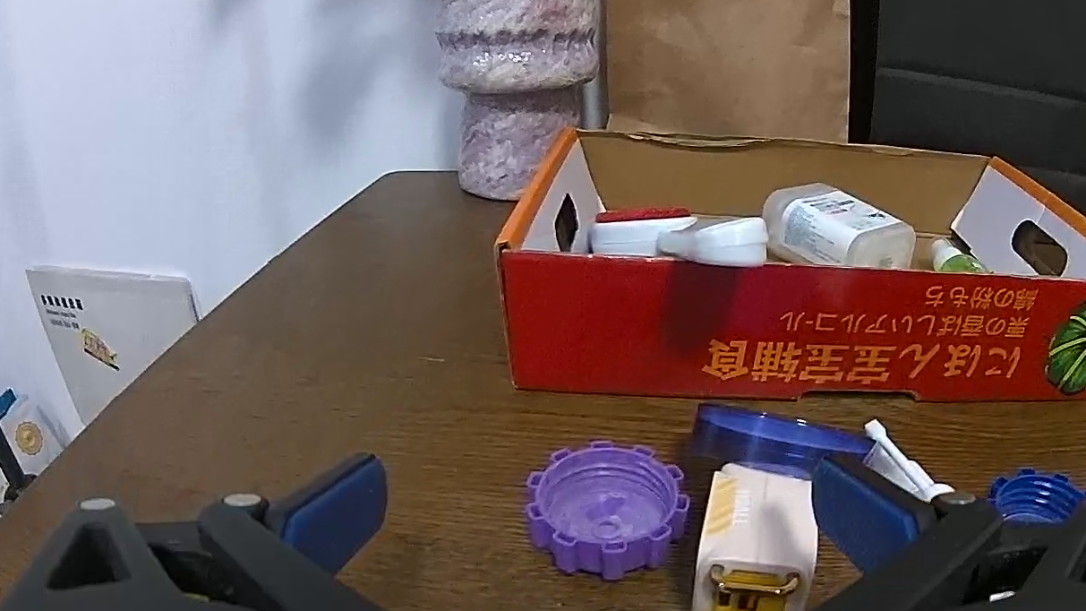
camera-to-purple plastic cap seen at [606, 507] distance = 21.0 centimeters
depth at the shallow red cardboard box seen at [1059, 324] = 25.7 centimeters
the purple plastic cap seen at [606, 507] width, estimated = 5.2 centimeters
